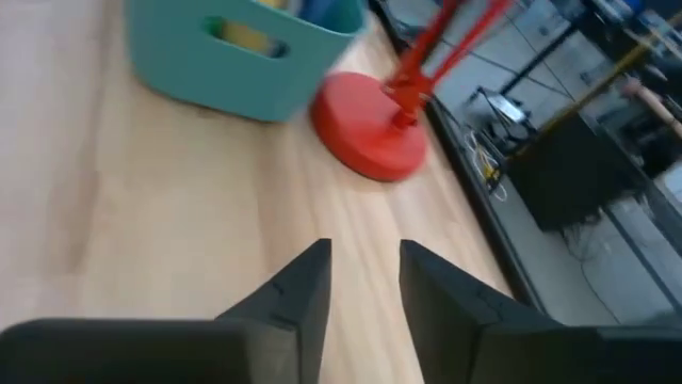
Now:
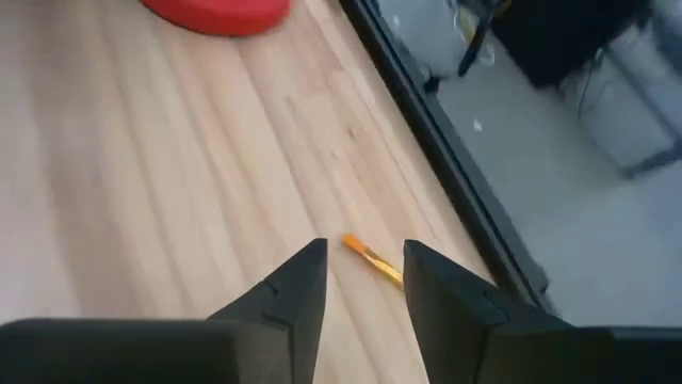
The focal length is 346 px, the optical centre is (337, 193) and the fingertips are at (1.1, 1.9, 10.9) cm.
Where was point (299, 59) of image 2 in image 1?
[425, 204]
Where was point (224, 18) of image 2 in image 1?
[379, 167]
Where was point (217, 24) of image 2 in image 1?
[374, 170]
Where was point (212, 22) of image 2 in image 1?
[371, 169]
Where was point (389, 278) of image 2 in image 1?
out of view
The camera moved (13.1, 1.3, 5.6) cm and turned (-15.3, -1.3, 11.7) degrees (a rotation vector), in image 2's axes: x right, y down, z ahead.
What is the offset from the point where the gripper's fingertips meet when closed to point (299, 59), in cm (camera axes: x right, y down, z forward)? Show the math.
Same point in image 1: (425, 204)
Lens distortion: small
Corrected for the turn = (425, 204) rotated by (15.3, 1.3, -11.7) degrees = (427, 90)
Parallax in x = 427 - 299 = 128 px
Pixels from centre = 427 - 337 = 90 px
Depth = (focal length * move right - pixels from centre * move ahead) / parallax = (346 * 13.1 - 90 * 5.6) / 128 = (4532.6 - 504) / 128 = 4028.6 / 128 = 31.5 cm
Right of the camera = (x - centre x) * depth / focal length = (299 - 337) * 31.5 / 346 = -3.5 cm
Down from the camera = (y - centre y) * depth / focal length = (59 - 193) * 31.5 / 346 = -12.2 cm
From the fingertips = (right, down, depth) - fingertips = (-3.5, -12.2, 31.5) - (1.1, 1.9, 10.9) = (-4.6, -14.1, 20.6) cm
Between the fingers? no
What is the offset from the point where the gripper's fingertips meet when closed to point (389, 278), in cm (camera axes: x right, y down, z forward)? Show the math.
Same point in image 1: out of view, so can't triangulate
Depth ≈ 25.4 cm
Right of the camera = (x - centre x) * depth / focal length = (389 - 337) * 25.4 / 346 = 3.8 cm
Down from the camera = (y - centre y) * depth / focal length = (278 - 193) * 25.4 / 346 = 6.2 cm
From the fingertips = (right, down, depth) - fingertips = (3.8, 6.2, 25.4) - (1.1, 1.9, 10.9) = (2.7, 4.3, 14.5) cm
Between the fingers? no
